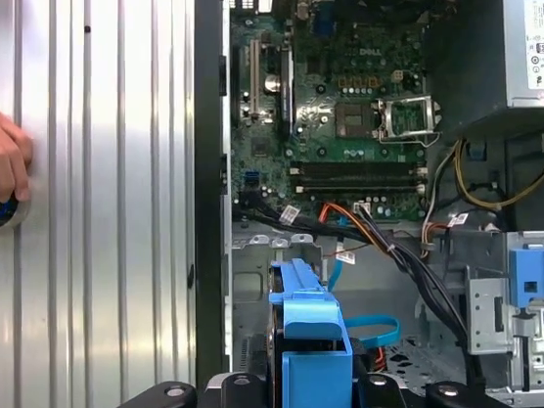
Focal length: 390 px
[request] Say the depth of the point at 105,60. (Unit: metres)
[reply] 0.466
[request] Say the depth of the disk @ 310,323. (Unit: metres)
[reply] 0.117
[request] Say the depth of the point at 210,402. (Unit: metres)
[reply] 0.111
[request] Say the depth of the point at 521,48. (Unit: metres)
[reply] 0.323
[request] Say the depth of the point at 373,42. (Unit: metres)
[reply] 0.463
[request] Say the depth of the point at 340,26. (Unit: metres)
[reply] 0.462
